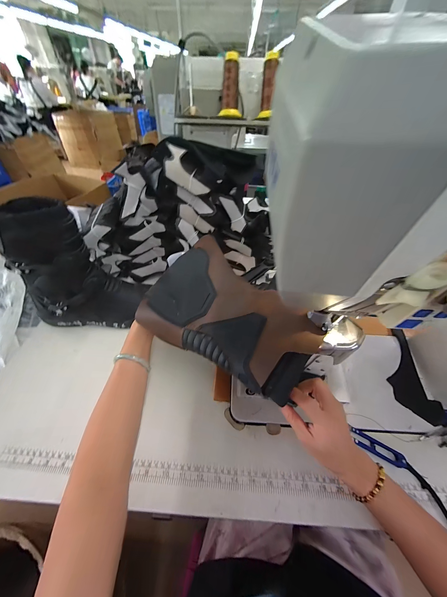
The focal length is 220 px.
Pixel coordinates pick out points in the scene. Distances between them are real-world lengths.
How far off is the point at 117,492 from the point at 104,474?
26 mm

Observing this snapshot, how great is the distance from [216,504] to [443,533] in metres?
0.27

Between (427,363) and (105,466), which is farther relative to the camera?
(427,363)

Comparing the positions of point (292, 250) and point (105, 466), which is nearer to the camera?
point (292, 250)

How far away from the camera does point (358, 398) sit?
1.345ft

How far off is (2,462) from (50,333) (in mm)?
243

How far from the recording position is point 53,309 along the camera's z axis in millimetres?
469

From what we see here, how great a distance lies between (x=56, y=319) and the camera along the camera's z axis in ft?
1.63

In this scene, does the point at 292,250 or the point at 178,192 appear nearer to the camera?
the point at 292,250

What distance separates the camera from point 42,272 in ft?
1.36

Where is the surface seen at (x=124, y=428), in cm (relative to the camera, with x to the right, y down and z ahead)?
(-13.6, 17.8, 30.2)

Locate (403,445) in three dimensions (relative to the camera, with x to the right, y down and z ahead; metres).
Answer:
(0.298, 0.243, 0.367)

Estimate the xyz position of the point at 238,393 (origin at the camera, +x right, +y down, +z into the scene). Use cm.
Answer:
(2.8, 17.4, 40.4)

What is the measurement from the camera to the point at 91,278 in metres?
0.46

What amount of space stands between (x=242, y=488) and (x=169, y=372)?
223mm

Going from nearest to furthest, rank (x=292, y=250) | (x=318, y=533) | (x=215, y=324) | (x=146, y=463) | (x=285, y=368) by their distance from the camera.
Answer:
(x=292, y=250) < (x=285, y=368) < (x=215, y=324) < (x=146, y=463) < (x=318, y=533)

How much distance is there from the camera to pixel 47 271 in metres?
0.41

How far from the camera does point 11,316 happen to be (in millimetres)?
626

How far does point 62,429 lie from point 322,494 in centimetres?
43.2

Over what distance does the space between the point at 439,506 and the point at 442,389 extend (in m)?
0.18

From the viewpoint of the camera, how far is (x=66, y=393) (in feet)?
1.40

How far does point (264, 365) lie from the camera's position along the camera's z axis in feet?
0.85

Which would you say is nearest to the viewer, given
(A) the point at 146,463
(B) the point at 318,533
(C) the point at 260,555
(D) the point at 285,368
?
(D) the point at 285,368
